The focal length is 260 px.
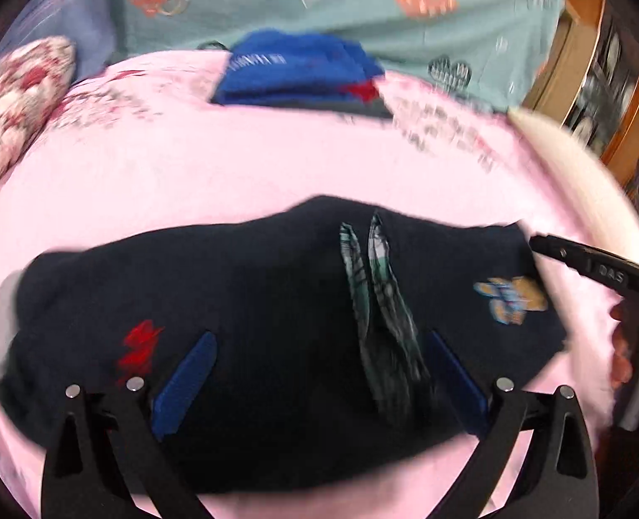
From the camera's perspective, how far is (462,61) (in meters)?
0.472

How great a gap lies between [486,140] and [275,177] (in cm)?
52.0

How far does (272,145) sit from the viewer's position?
247mm

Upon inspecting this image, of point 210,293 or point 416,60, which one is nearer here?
point 210,293

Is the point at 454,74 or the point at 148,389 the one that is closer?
the point at 148,389

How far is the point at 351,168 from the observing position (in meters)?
0.248

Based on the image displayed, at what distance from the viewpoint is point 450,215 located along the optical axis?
24.1 centimetres

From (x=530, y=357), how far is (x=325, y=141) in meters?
0.292

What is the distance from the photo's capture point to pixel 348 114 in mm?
323

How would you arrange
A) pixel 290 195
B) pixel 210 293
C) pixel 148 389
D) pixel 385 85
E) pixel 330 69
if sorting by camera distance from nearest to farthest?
pixel 148 389 < pixel 210 293 < pixel 290 195 < pixel 330 69 < pixel 385 85

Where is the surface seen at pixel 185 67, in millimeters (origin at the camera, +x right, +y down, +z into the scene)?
(-255, -366, 338)

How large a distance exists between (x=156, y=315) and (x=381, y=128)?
13.39 inches

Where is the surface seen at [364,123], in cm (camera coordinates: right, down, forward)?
(6.2, -18.7, 31.6)

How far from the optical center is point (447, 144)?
35.0 cm

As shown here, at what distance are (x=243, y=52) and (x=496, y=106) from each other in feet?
2.465

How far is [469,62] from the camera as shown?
18.57 inches

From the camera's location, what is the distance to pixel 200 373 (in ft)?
0.279

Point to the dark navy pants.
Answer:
(277,326)
